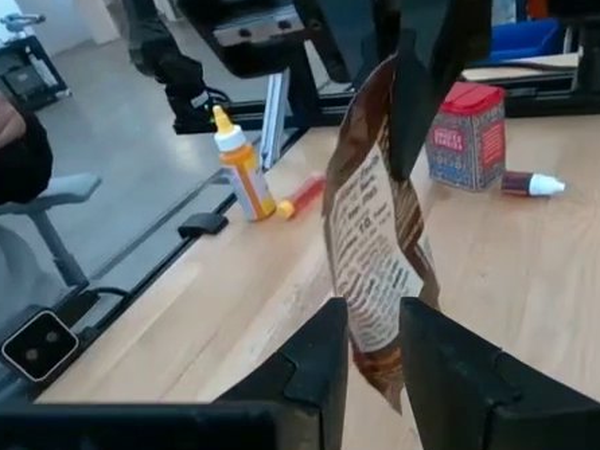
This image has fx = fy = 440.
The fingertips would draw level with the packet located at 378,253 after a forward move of 3.8 cm.
